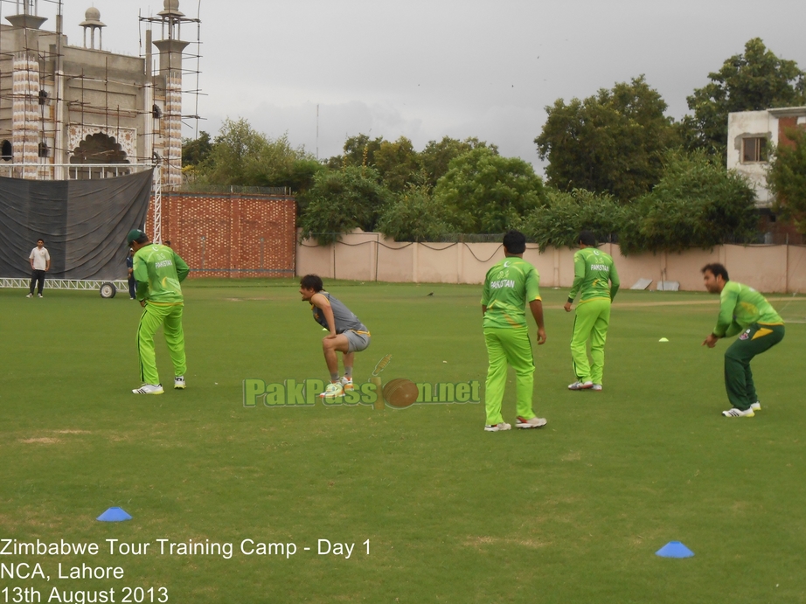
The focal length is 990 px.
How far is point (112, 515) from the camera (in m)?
6.109
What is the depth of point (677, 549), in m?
5.496
